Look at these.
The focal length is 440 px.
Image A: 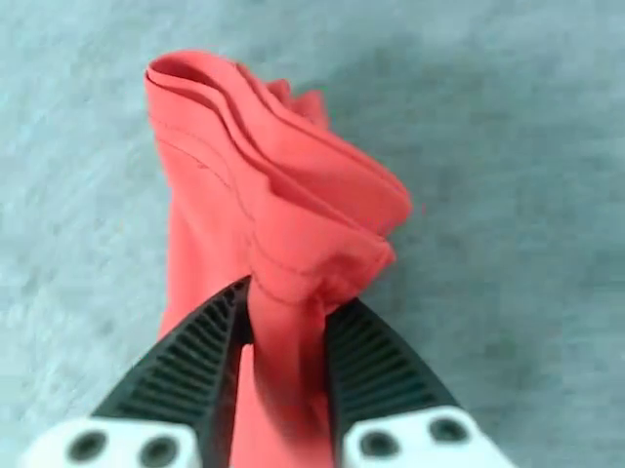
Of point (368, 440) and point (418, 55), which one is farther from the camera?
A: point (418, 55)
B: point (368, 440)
A
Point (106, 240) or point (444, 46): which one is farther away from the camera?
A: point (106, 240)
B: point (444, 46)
A
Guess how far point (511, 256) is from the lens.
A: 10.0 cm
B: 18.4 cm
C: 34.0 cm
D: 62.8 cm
B
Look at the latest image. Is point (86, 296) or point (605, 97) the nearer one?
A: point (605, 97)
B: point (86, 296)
A
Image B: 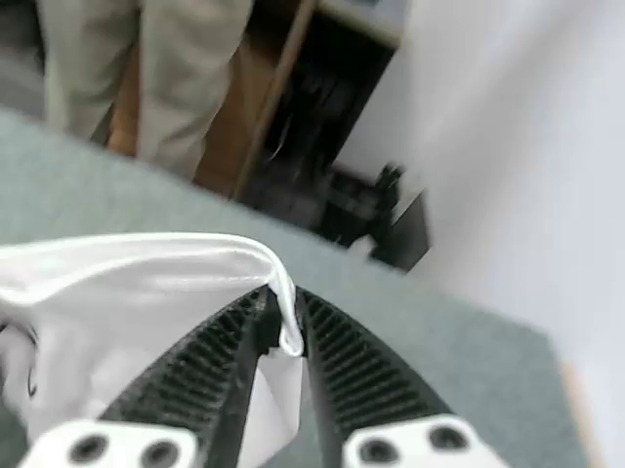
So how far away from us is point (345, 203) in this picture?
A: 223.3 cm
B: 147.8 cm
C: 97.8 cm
B
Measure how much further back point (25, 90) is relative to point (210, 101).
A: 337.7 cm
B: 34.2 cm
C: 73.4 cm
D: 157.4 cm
C
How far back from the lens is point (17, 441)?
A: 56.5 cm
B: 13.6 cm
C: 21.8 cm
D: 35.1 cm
D
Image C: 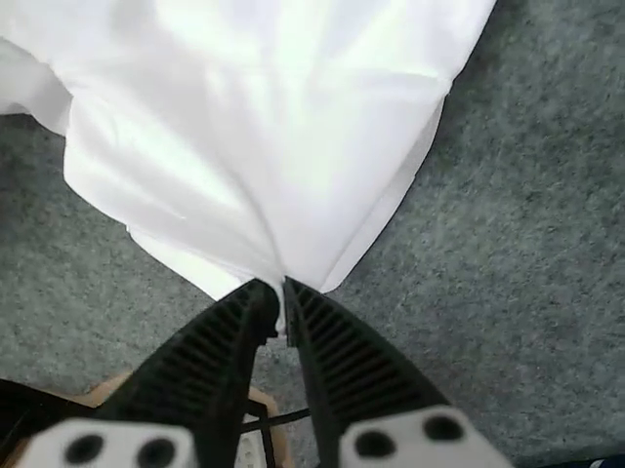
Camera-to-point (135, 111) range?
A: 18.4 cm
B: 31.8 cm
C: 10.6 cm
A
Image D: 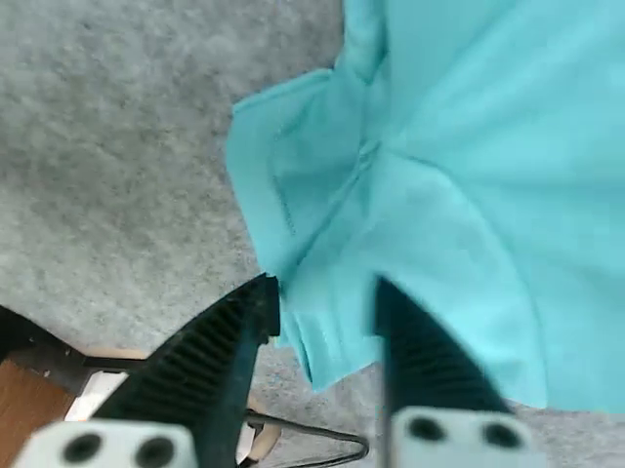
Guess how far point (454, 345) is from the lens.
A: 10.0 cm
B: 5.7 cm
A
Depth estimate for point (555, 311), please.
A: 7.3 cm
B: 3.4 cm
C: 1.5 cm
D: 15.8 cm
D
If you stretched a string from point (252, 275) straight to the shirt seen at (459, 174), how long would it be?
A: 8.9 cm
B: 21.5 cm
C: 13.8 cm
A
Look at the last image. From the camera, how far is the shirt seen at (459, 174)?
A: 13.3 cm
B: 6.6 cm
A
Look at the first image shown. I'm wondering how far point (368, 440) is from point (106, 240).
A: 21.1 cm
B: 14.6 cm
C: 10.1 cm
A
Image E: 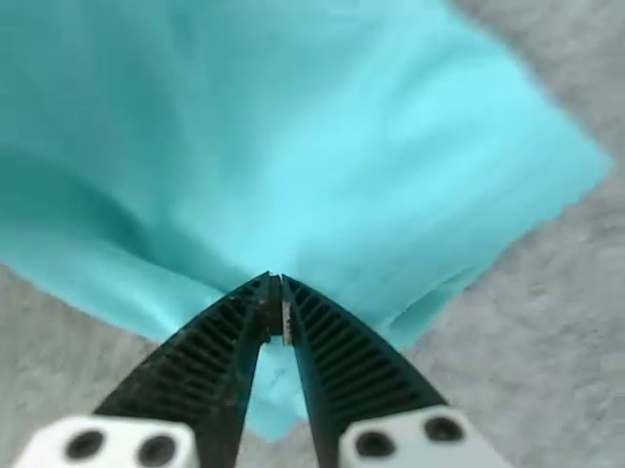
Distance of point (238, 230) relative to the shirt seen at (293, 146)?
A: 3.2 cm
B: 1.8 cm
A
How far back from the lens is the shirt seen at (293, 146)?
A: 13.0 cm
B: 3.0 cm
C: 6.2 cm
A
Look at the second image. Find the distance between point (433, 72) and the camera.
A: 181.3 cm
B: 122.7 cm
B
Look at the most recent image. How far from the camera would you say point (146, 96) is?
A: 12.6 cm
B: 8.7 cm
A
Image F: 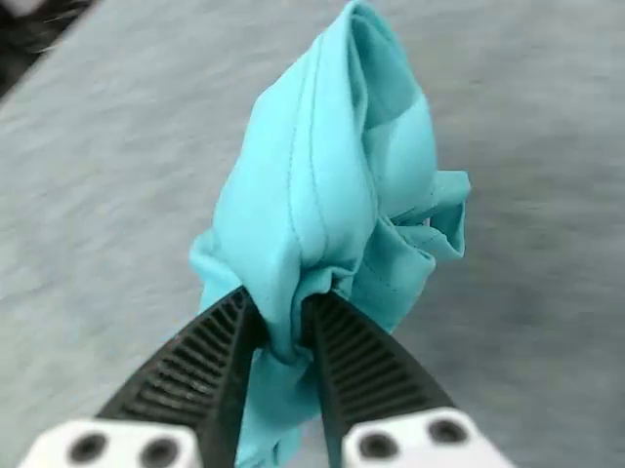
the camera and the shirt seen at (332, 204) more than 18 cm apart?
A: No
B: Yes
A
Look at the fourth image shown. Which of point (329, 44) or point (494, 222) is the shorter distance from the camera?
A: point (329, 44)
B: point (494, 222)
A
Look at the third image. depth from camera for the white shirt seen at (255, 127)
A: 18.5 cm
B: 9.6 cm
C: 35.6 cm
A
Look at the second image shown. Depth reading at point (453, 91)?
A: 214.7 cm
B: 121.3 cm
B
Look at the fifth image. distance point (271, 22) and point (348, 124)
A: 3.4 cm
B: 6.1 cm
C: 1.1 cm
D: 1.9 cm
A
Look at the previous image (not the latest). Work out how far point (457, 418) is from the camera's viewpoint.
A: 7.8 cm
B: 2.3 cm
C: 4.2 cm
A
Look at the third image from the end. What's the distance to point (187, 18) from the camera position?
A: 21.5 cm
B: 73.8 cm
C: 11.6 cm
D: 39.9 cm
C
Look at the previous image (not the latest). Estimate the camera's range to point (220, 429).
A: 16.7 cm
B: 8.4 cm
B
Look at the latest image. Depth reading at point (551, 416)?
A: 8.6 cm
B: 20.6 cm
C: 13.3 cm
B
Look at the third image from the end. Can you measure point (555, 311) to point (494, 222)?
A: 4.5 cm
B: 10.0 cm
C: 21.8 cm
A
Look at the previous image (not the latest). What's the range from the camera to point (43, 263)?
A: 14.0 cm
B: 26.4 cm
A
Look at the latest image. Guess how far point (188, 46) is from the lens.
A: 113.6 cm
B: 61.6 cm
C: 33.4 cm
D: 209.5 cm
C
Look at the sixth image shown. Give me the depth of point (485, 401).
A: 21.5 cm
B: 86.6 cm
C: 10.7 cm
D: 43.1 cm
A
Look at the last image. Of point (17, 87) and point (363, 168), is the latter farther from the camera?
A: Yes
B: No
B
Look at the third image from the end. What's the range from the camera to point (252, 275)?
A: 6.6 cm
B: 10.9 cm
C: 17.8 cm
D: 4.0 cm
C
